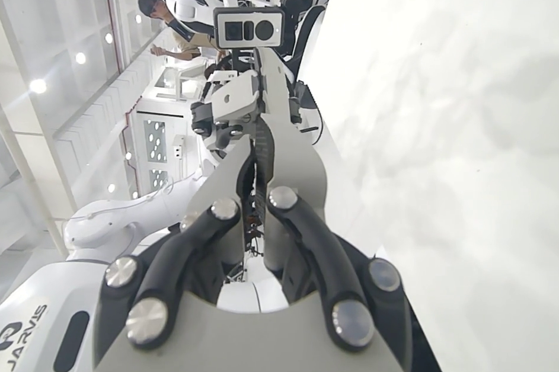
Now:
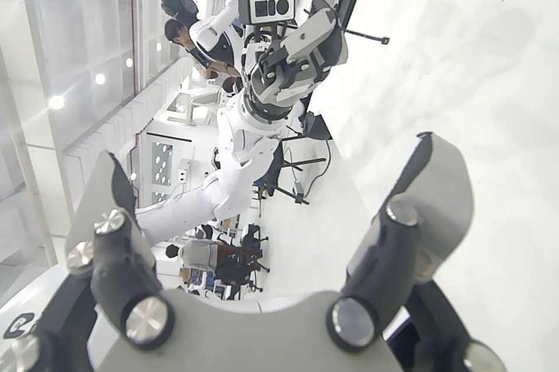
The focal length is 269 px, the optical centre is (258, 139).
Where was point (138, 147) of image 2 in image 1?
[129, 126]
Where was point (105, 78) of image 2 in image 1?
[85, 57]
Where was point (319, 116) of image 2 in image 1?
[307, 87]
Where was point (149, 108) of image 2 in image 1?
[136, 85]
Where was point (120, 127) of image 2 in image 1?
[109, 108]
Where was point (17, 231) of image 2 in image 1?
[18, 218]
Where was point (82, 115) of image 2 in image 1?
[67, 97]
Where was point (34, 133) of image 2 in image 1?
[19, 119]
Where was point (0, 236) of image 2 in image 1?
[3, 224]
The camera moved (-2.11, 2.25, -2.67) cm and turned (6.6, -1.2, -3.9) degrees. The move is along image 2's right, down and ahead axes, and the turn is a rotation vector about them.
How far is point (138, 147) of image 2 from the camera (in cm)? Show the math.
In image 1: (129, 126)
Lens distortion: small
Corrected for the turn = (129, 126) rotated by (-6.6, 1.2, 3.9) degrees = (136, 149)
Disparity in x = 136 - 138 = -2 px, too small to triangulate
Depth: about 579.5 cm
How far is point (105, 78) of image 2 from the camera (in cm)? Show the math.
In image 1: (85, 57)
Lens distortion: too large to triangulate
Depth: about 508.3 cm
